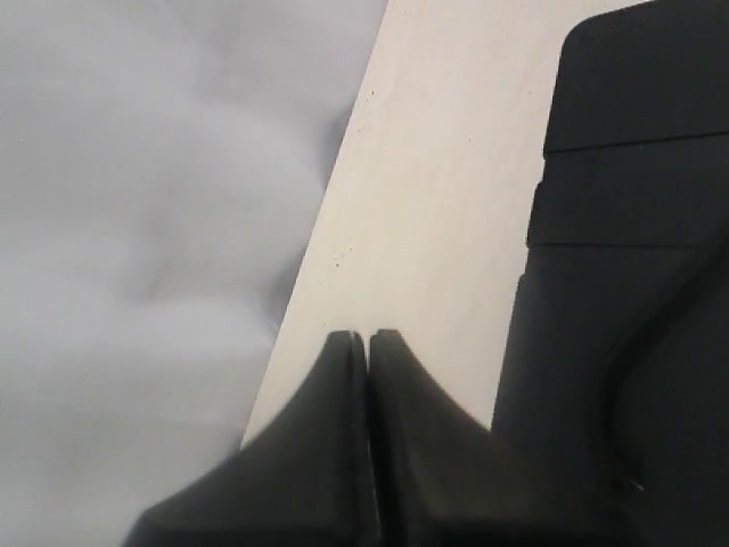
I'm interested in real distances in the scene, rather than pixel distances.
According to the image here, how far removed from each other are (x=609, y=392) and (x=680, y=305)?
34 millimetres

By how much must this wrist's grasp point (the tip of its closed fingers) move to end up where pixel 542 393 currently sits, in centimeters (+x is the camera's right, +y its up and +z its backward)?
(6.0, -1.8, -7.4)

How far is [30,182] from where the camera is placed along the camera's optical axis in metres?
0.32

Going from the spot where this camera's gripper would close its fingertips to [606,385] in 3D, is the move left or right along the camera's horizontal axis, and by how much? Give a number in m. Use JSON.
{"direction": "right", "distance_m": 0.076}

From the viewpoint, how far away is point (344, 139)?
44.4cm

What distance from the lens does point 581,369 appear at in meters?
0.19

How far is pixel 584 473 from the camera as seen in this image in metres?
0.18

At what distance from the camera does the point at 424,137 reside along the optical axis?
1.231 ft

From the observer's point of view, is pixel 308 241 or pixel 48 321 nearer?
pixel 48 321

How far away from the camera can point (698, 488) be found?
15.5 centimetres

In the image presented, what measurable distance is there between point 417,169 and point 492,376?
0.15m

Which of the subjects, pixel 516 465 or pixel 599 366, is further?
pixel 599 366

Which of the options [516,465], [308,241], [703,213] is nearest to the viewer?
[516,465]

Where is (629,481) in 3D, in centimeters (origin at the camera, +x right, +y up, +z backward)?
(7.9, -6.9, -16.8)

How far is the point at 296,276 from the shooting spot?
0.45 meters

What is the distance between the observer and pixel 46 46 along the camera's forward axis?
317 mm

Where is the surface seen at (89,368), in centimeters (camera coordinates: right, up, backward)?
(-17.1, -7.6, -35.4)

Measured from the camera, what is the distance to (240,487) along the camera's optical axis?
0.06 m

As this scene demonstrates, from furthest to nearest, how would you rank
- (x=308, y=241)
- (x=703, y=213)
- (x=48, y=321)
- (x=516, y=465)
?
1. (x=308, y=241)
2. (x=48, y=321)
3. (x=703, y=213)
4. (x=516, y=465)

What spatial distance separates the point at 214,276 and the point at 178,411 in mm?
96

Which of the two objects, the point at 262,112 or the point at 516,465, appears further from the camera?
the point at 262,112

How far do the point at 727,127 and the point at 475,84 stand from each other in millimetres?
193

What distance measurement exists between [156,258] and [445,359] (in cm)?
20.3

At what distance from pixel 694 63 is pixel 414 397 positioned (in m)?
0.17

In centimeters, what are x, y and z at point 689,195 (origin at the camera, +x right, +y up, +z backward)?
(10.4, 1.7, -18.0)

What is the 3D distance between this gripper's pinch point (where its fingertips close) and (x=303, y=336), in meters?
0.29

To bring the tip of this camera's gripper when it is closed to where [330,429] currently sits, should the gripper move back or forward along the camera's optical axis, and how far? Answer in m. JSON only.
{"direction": "back", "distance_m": 0.042}
